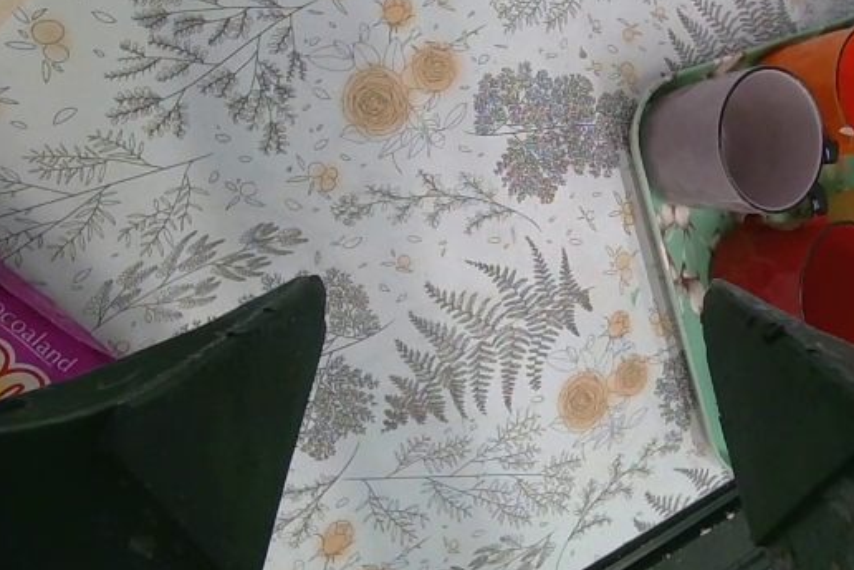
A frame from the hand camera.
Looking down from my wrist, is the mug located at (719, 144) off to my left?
Nope
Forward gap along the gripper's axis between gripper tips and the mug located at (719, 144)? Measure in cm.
18.5
